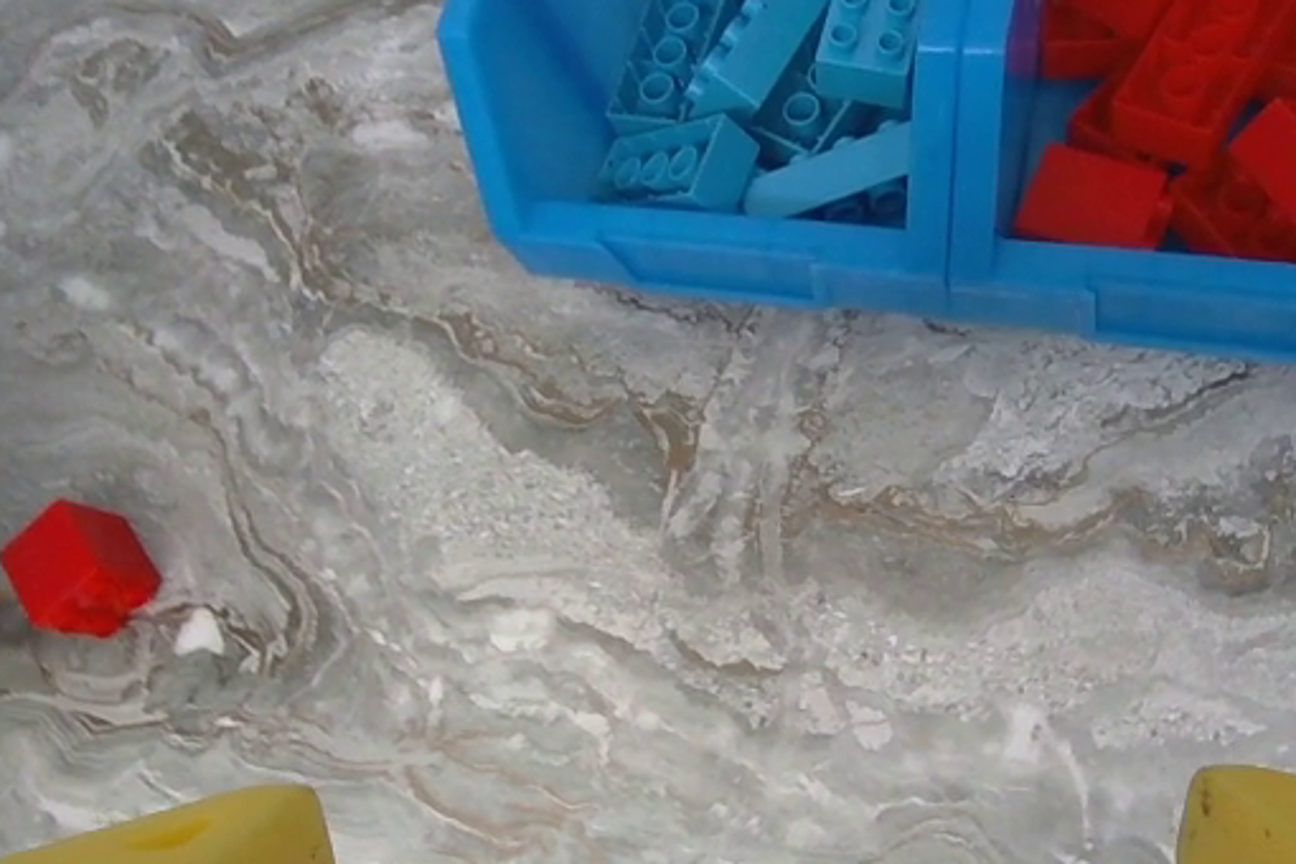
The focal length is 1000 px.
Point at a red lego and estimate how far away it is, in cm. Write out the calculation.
Position in the image: (82, 573)
Endpoints: (33, 524), (128, 619)
Apparent span = sqrt((128 - 33)**2 + (619 - 524)**2) = 134 px
Actual span ~ 4.9 cm
Depth = focal length * actual span / apparent span = 1000 * 4.9 / 134 = 36.6 cm
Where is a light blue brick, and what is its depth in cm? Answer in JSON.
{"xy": [692, 163], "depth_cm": 33.2}
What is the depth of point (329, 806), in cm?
34.4
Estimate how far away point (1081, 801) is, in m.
0.291
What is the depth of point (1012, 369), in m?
0.334
